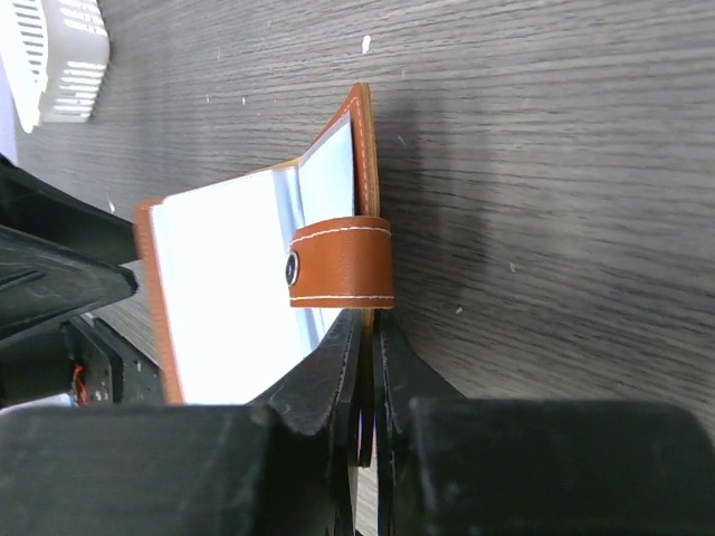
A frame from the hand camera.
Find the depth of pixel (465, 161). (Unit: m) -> 0.14
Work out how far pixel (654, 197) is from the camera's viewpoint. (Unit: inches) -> 4
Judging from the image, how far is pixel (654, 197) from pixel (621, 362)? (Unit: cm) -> 4
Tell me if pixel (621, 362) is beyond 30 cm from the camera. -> nope
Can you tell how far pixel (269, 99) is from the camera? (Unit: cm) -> 21
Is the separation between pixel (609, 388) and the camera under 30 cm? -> yep
